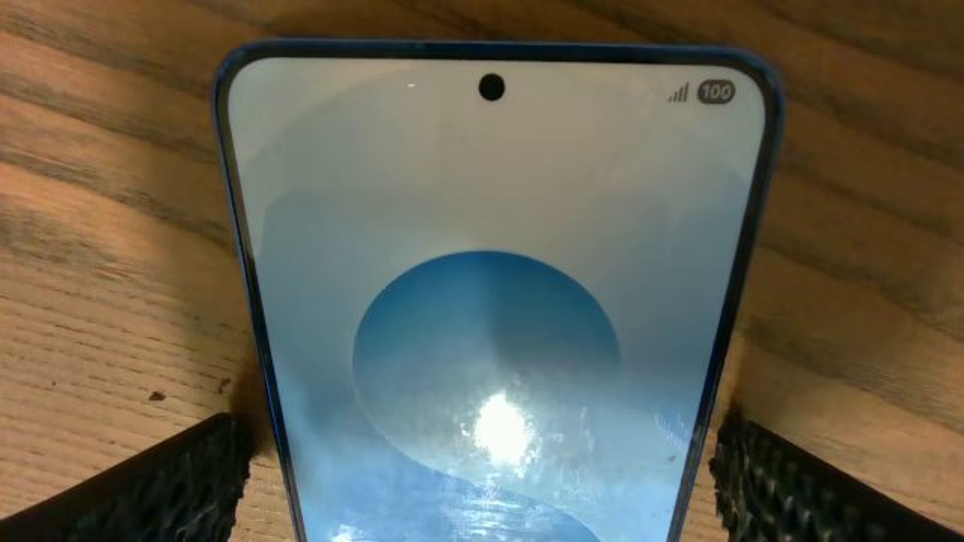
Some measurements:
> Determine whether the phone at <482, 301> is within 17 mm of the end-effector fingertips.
no
